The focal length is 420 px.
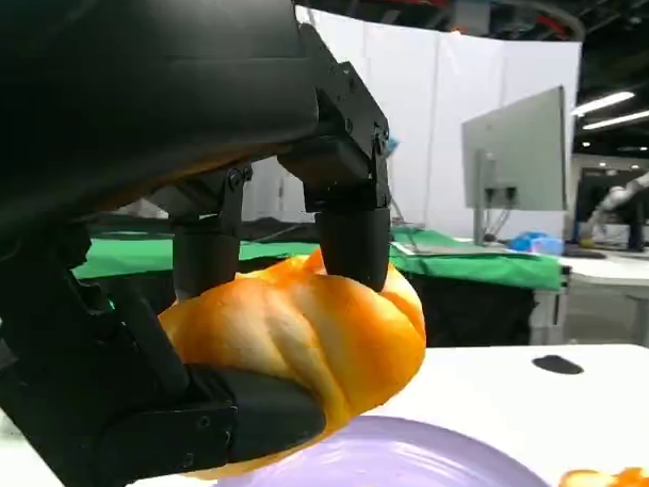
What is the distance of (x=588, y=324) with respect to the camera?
8.991 feet

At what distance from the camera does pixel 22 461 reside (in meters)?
0.291

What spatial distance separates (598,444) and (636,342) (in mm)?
954

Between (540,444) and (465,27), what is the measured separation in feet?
12.320

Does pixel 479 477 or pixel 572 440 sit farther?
pixel 572 440

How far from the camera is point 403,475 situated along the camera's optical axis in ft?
0.927

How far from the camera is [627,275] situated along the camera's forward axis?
1.037m

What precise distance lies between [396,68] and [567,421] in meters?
2.140

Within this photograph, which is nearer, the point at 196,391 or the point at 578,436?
the point at 196,391

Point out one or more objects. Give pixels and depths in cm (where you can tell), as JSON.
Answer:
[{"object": "purple plate", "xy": [405, 470], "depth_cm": 28.8}, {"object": "bun", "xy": [310, 330]}]

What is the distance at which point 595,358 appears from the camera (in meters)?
0.565

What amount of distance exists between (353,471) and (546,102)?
1287 millimetres

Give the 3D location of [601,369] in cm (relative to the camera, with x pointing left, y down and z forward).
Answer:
(-35.0, 16.0, 52.3)

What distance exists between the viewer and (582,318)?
9.164 feet

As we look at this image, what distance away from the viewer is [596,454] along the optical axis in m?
0.326

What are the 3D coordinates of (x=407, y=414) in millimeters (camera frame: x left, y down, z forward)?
(-77, 160, 389)

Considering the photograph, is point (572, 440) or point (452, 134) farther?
point (452, 134)

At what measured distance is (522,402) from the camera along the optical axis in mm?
422
